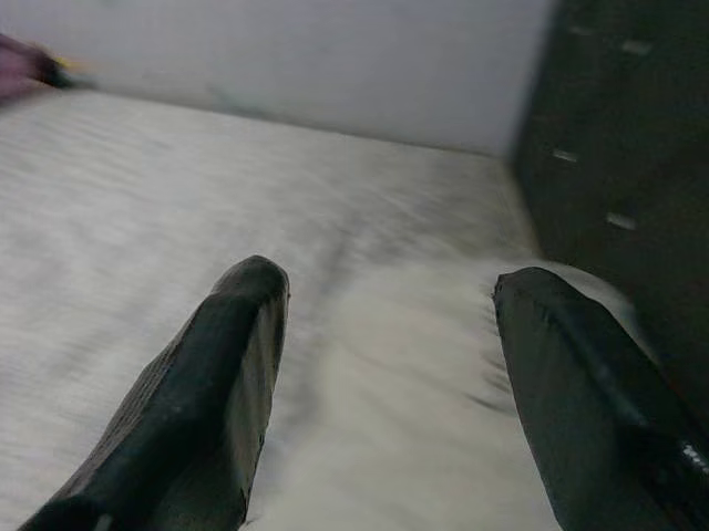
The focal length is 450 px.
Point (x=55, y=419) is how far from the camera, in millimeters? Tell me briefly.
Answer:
Looking through the camera, point (x=55, y=419) is about 448 mm away.
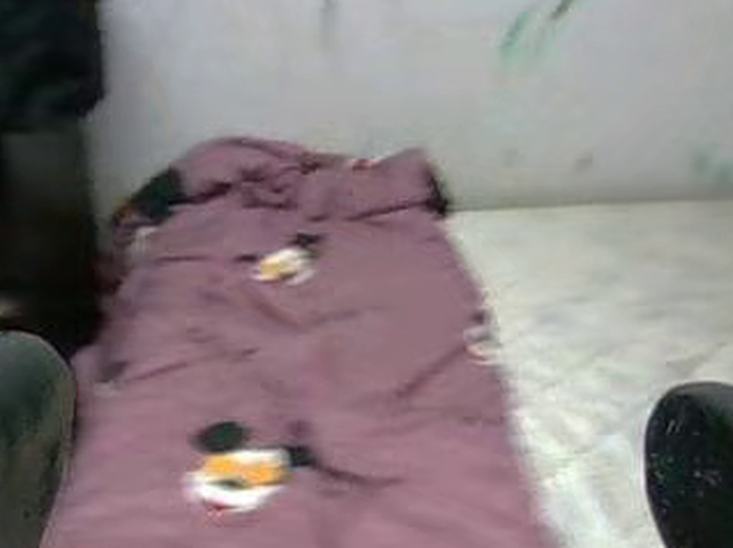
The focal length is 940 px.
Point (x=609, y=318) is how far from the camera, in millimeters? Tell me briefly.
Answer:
Looking through the camera, point (x=609, y=318) is about 1107 mm away.
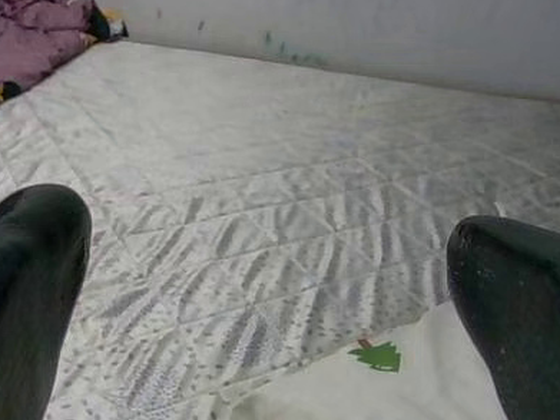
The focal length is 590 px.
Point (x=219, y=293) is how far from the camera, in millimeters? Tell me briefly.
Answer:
Looking through the camera, point (x=219, y=293) is about 712 mm away.
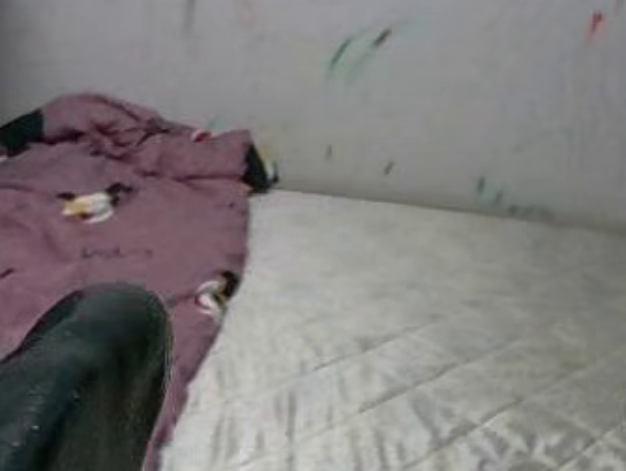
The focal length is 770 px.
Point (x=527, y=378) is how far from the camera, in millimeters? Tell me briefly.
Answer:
Looking through the camera, point (x=527, y=378) is about 916 mm away.
